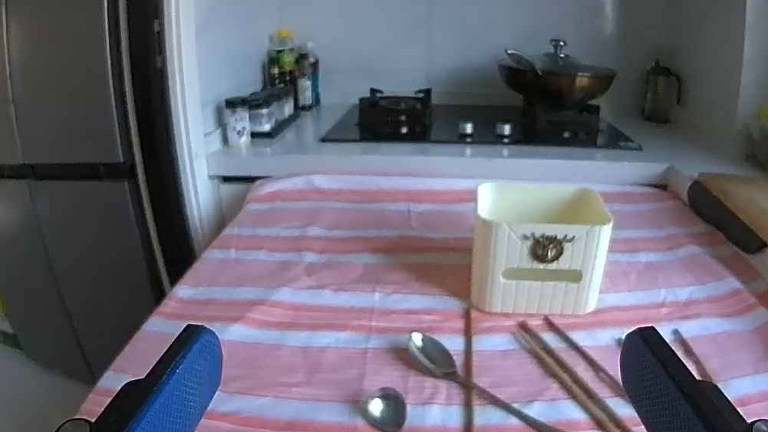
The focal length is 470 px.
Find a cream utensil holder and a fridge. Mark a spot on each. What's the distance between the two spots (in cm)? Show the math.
Cream utensil holder: at (540, 239), depth ~ 52.0 cm
Fridge: at (54, 41), depth ~ 84.9 cm
Difference in the image plane ~ 109.9 cm
Depth difference = 84.9 - 52.0 = 32.9 cm
Straight-line distance = sqrt(difference in the image plane**2 + depth difference**2) = sqrt(109.9**2 + 32.9**2) = 114.7 cm
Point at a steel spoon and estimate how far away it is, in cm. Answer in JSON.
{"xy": [430, 350], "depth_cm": 48.3}
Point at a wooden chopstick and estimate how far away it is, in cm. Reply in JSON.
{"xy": [468, 350], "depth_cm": 50.1}
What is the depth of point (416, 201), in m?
0.886
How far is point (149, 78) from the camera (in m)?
0.863
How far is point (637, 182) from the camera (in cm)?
95.5
